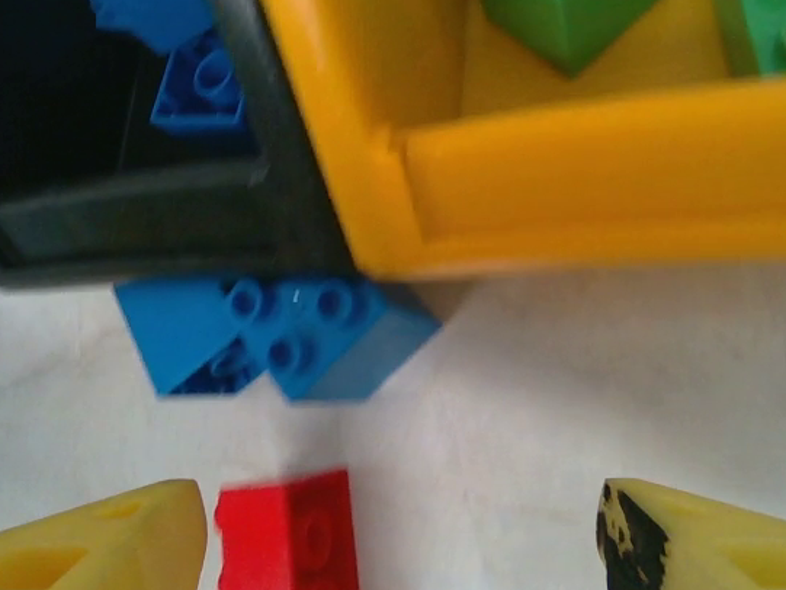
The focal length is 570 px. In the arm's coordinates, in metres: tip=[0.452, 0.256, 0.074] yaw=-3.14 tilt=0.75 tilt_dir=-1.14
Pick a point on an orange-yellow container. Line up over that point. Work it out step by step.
Orange-yellow container: pixel (471, 160)
Where the gripper would land: (481, 475)
Error right in the image ~ 0.015 m
Error up in the image ~ 0.057 m
Image right, in the arm's axes = (cos(yaw), sin(yaw)) = (cos(-3.14), sin(-3.14)) = (-1.000, -0.002)
Image up, in the arm's axes = (-sin(yaw), cos(yaw)) = (0.002, -1.000)
Move = error right * image right + error up * image up = 0.015 * (-1.000, -0.002) + 0.057 * (0.002, -1.000) = (-0.015, -0.057) m
New position = tip + move = (0.452, 0.256) + (-0.015, -0.057) = (0.437, 0.199) m
Distance to move = sqrt((-0.015)**2 + (-0.057)**2) = 0.059 m
Lined up before the move (within 0.02 m)? 0.059 >= 0.02, so no
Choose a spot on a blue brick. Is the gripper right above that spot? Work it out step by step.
Blue brick: pixel (199, 102)
Where the gripper would land: (481, 475)
Error right in the image ~ -0.063 m
Error up in the image ~ 0.098 m
Image right, in the arm's axes = (cos(yaw), sin(yaw)) = (cos(-3.14), sin(-3.14)) = (-1.000, -0.002)
Image up, in the arm's axes = (-sin(yaw), cos(yaw)) = (0.002, -1.000)
Move = error right * image right + error up * image up = -0.063 * (-1.000, -0.002) + 0.098 * (0.002, -1.000) = (0.063, -0.098) m
New position = tip + move = (0.452, 0.256) + (0.063, -0.098) = (0.515, 0.158) m
Distance to move = sqrt(0.063**2 + (-0.098)**2) = 0.117 m
Lined up (within 0.02 m)? 0.117 >= 0.02, so no
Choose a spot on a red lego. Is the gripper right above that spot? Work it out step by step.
Red lego: pixel (289, 576)
Where the gripper would land: (481, 475)
Error right in the image ~ -0.037 m
Error up in the image ~ -0.020 m
Image right, in the arm's axes = (cos(yaw), sin(yaw)) = (cos(-3.14), sin(-3.14)) = (-1.000, -0.002)
Image up, in the arm's axes = (-sin(yaw), cos(yaw)) = (0.002, -1.000)
Move = error right * image right + error up * image up = -0.037 * (-1.000, -0.002) + (-0.020) * (0.002, -1.000) = (0.037, 0.020) m
New position = tip + move = (0.452, 0.256) + (0.037, 0.020) = (0.489, 0.276) m
Distance to move = sqrt(0.037**2 + 0.020**2) = 0.042 m
Lined up (within 0.02 m)? 0.042 >= 0.02, so no
